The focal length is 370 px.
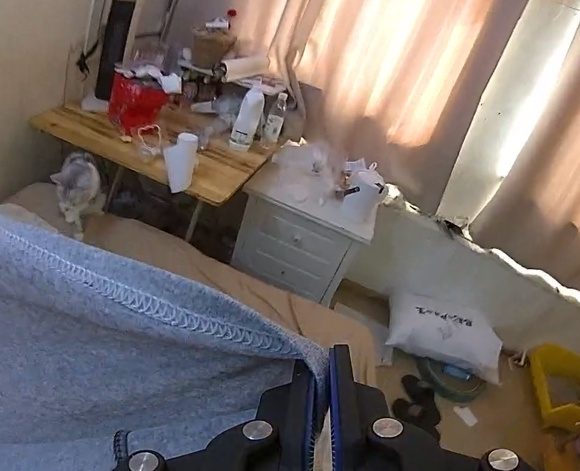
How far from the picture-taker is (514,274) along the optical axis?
1564mm

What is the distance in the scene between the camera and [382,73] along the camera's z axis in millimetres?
1382

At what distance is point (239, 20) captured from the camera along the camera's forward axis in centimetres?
142.9

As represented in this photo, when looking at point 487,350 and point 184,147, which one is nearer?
point 184,147

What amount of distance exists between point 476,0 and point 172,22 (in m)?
1.345

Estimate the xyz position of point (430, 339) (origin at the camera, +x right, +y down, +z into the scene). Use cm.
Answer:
(62.3, 46.1, 152.1)

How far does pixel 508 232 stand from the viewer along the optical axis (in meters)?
1.543

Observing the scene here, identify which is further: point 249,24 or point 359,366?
point 249,24

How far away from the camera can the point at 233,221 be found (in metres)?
1.524

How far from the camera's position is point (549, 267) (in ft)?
5.092

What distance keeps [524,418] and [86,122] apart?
2387 mm

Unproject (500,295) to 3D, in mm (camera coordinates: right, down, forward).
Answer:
(1054, 291, 1633)

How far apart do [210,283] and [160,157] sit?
1.363 ft

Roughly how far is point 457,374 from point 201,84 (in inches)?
68.78

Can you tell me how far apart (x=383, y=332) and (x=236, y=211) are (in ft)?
2.888

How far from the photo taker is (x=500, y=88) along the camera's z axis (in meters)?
1.272

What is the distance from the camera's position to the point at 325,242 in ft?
4.492

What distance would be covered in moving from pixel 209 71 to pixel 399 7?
79.1cm

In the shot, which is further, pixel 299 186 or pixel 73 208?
pixel 299 186

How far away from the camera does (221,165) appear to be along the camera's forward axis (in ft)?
3.883

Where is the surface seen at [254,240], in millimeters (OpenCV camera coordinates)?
(-141, 21, 1454)
